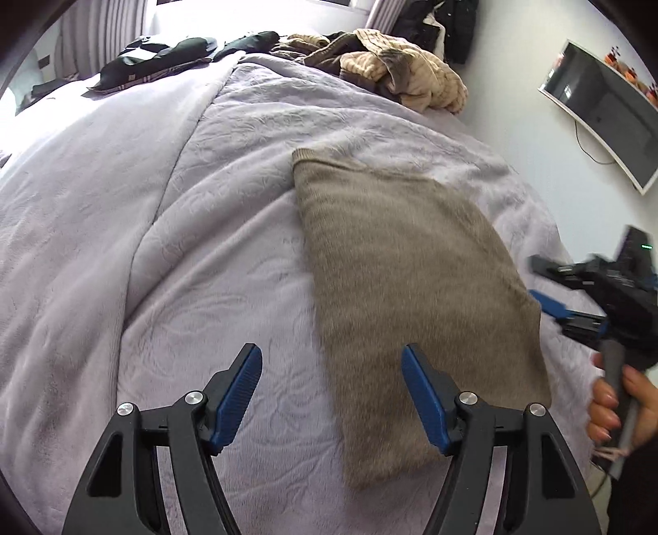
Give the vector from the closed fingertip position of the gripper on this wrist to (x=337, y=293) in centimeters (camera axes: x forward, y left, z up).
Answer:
(3.6, -0.4, 2.7)

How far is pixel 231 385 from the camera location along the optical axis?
0.081m

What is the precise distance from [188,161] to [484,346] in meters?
0.347

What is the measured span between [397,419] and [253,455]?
0.090 m

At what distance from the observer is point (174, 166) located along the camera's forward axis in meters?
0.235

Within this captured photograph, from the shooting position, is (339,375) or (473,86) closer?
(339,375)

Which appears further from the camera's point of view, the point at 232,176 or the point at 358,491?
the point at 232,176

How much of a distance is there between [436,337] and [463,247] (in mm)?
104

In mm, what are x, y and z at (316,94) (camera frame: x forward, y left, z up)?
(380, 29, 349)

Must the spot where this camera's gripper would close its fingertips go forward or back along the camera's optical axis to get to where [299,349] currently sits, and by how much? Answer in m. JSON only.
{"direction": "forward", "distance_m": 0.040}

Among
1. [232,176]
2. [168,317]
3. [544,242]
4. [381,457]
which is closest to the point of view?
[381,457]

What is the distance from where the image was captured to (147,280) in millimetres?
162

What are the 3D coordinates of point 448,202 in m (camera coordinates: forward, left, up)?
(0.248, -0.127, 0.086)

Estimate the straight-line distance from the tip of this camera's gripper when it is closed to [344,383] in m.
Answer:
0.022

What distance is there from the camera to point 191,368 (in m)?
0.145

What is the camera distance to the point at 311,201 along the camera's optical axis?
21.7 cm

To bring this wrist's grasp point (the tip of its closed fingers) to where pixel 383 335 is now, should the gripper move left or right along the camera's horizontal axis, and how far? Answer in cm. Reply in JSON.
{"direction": "right", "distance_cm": 3.1}

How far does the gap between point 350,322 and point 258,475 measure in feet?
0.376

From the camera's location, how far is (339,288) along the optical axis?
6.60 inches

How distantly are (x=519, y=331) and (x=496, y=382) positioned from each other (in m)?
0.060

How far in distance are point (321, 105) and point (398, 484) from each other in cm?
51.4

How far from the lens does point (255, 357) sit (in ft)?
0.348

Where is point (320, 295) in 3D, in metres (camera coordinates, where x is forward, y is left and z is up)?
(0.175, 0.008, -0.009)

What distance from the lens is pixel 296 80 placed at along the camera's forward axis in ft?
1.248

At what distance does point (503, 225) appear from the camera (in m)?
0.321

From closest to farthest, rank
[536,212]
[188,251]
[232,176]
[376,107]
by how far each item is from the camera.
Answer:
[188,251], [232,176], [536,212], [376,107]

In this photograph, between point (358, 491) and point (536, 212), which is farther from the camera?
point (536, 212)
